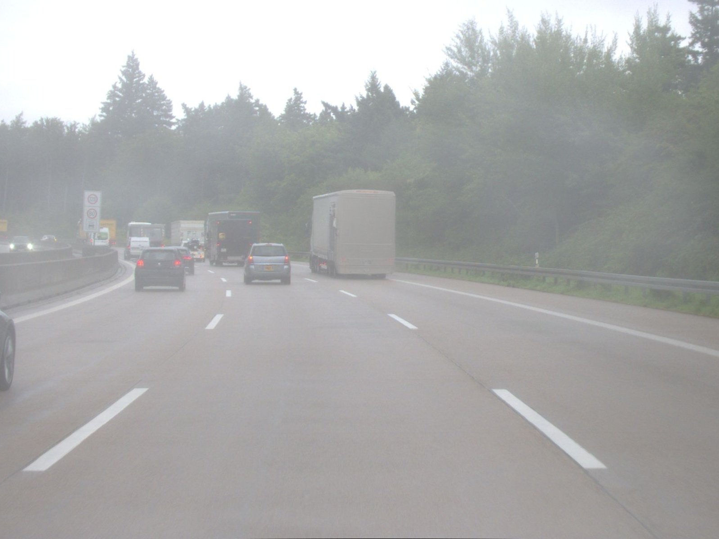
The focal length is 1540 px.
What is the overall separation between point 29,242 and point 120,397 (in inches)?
178

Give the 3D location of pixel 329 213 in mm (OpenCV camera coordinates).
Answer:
(-1338, -2453, 67737)

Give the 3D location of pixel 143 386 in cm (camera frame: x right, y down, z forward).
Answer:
(-229, 123, 1633)

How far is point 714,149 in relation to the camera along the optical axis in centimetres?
5316

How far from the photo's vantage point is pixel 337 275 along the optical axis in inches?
2664

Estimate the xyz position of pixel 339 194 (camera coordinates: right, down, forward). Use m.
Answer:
(-0.90, -3.29, 67.74)

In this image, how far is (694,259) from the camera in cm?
4966

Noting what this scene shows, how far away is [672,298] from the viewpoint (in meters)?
39.1

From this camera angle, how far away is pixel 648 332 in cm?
2671

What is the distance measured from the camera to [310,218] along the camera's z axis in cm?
6771

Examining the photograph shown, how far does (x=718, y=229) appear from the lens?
48976 millimetres

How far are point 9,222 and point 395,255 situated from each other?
2260 inches

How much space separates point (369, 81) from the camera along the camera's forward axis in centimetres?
6729

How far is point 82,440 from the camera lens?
470 inches
